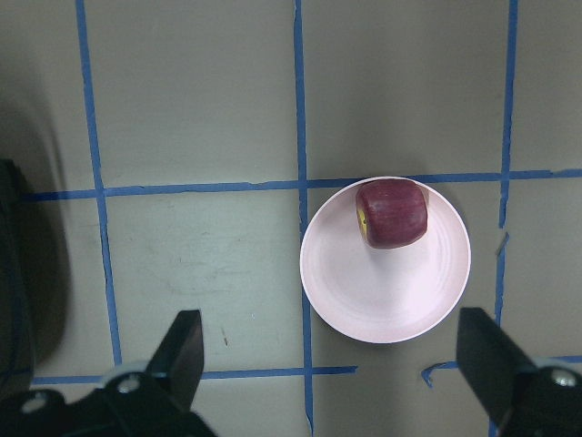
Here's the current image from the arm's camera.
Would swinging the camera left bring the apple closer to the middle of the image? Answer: no
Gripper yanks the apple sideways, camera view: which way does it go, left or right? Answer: left
